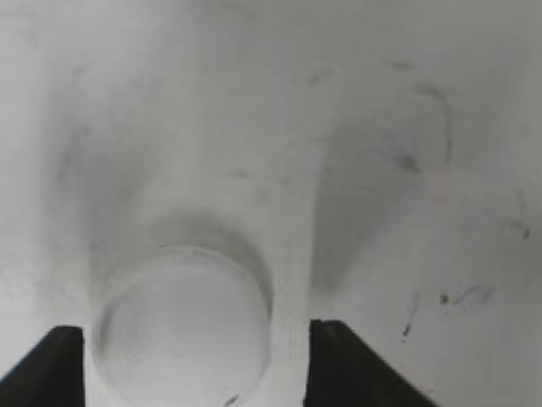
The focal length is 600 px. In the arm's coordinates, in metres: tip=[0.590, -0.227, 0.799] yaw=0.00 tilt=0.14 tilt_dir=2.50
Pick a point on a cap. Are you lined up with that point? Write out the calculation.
Cap: pixel (181, 332)
Spot straight below the gripper: (200, 349)
Offset right in the image ≈ -0.003 m
Offset up in the image ≈ 0.004 m
Image right, in the arm's axes = (cos(yaw), sin(yaw)) = (cos(0.00), sin(0.00)) = (1.000, 0.000)
Image up, in the arm's axes = (-sin(yaw), cos(yaw)) = (0.000, 1.000)
Move = offset right · image right + offset up · image up = -0.003 · (1.000, 0.000) + 0.004 · (0.000, 1.000) = (-0.003, 0.004) m
Goal = tip + move = (0.590, -0.227) + (-0.003, 0.004) = (0.587, -0.223) m
Length of the move = √((-0.003)² + 0.004²) = 0.005 m
Lined up (within 0.02 m)? 0.005 < 0.02, so yes
